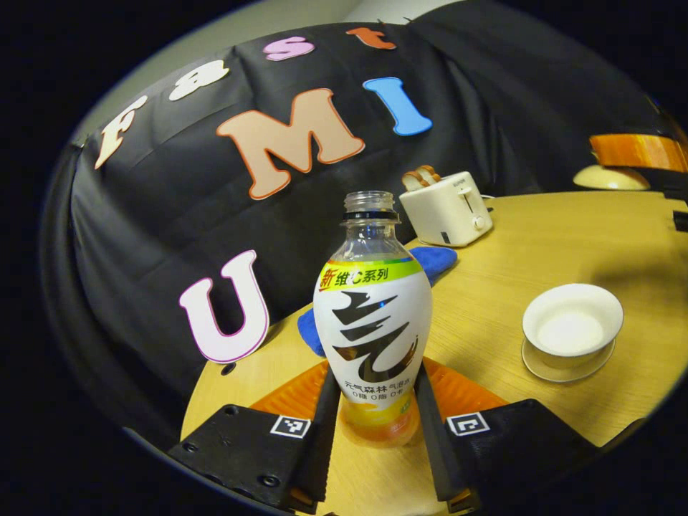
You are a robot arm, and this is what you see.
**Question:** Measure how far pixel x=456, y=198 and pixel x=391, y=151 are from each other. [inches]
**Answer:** Approx. 14.9 in.

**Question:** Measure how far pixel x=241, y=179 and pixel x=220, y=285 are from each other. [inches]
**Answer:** Approx. 13.5 in.

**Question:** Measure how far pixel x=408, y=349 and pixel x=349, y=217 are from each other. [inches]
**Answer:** Approx. 2.8 in.

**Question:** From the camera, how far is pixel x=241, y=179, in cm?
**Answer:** Approx. 57.5 cm.

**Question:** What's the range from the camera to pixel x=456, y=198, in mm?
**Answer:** Approx. 416 mm.

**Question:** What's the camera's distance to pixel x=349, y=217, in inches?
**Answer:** Approx. 4.1 in.

